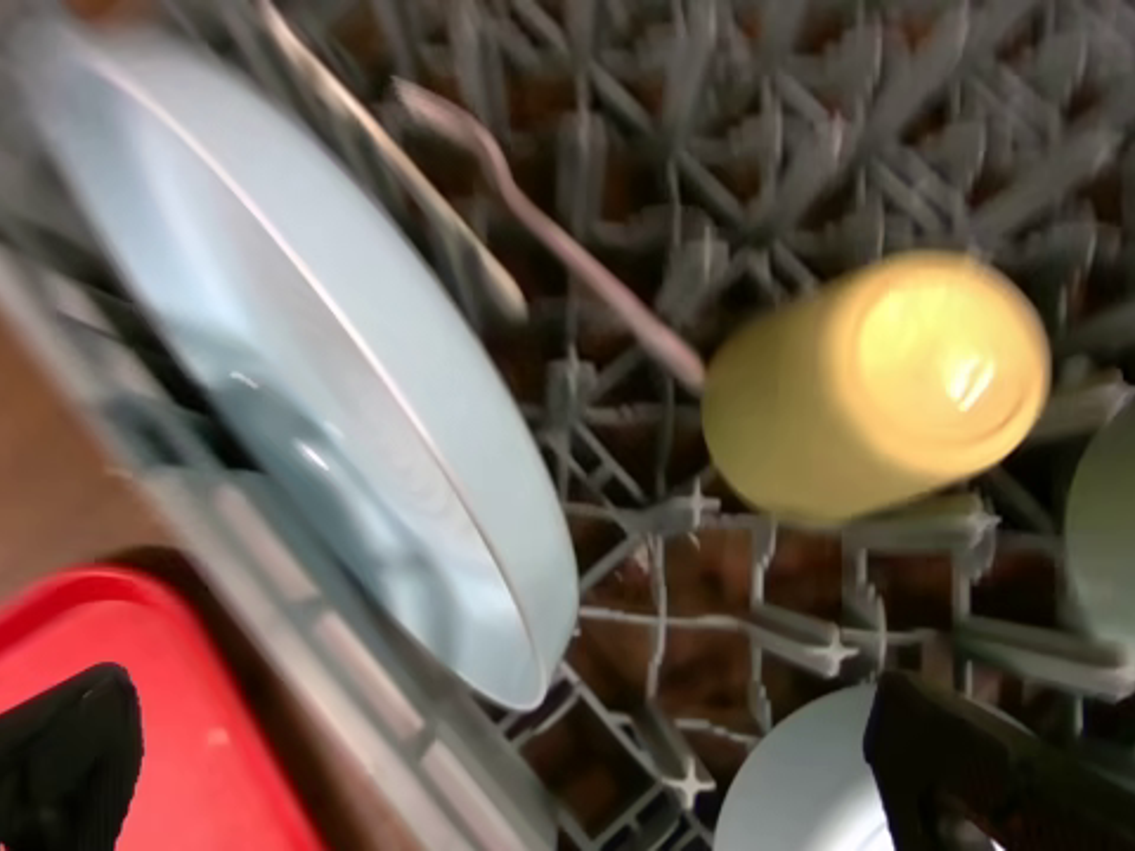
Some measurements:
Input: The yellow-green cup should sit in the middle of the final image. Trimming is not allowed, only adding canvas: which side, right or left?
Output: Right
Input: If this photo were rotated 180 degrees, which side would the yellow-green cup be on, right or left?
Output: Left
